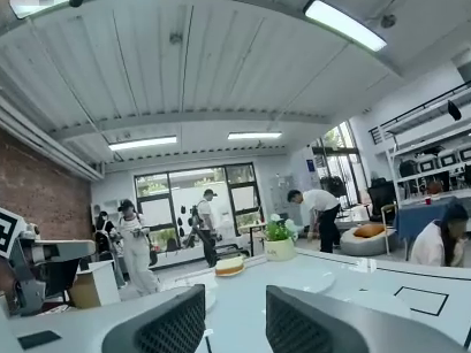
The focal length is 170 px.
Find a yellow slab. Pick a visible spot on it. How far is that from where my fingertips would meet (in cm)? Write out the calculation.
Where the fingertips would meet: pixel (221, 284), depth ~ 10.7 cm
Yellow slab: pixel (230, 265), depth ~ 59.7 cm
Ahead = object depth - fingertip depth = 59.7 - 10.7 = 49.0 cm
Right of the fingertips ~ 0.3 cm
Down from the fingertips ~ 16.9 cm
Distance = sqrt(ahead**2 + right**2 + down**2) = sqrt(49.0**2 + 0.3**2 + 16.9**2) = 51.8 cm
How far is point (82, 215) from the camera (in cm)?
312.9
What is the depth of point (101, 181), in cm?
377.8
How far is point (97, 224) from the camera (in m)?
2.782
